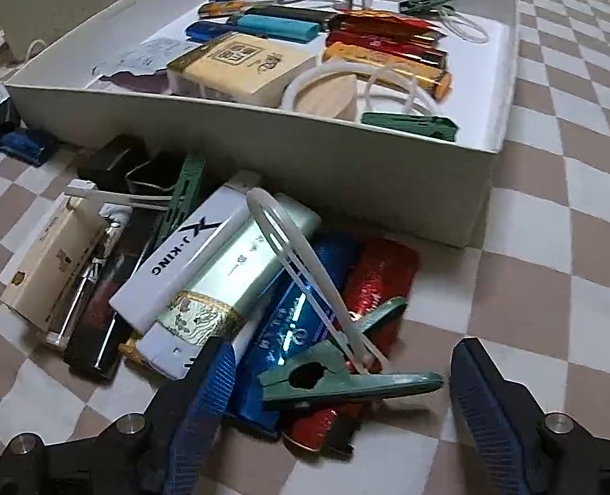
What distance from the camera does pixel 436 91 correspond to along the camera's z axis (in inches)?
7.84

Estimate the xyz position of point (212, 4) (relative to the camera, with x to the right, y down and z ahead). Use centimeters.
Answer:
(-9.3, -22.7, 31.8)

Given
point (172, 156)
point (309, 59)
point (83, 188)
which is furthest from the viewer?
point (309, 59)

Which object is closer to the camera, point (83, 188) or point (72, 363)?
point (72, 363)

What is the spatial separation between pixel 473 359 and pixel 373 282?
0.05 metres

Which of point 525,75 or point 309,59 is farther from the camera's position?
point 525,75

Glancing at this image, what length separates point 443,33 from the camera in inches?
10.13

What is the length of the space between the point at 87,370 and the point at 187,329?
1.89 inches

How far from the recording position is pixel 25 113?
220 mm

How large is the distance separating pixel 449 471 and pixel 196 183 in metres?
0.14

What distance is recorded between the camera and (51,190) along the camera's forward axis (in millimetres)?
201

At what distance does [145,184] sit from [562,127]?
0.725 feet

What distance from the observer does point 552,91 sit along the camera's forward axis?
209mm

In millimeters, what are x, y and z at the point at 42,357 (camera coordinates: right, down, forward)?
(-111, 46, 136)

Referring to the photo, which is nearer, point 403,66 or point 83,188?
point 83,188

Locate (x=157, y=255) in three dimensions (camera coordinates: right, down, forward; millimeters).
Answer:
(-54, 3, 140)

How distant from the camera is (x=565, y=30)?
27.3cm

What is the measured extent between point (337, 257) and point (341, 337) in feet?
0.11

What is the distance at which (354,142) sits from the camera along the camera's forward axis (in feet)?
0.41

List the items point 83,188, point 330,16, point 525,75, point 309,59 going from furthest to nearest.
point 330,16 → point 525,75 → point 309,59 → point 83,188

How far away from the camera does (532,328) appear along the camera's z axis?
123 millimetres

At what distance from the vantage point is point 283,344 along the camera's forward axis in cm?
12.5

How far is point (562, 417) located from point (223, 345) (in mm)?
88
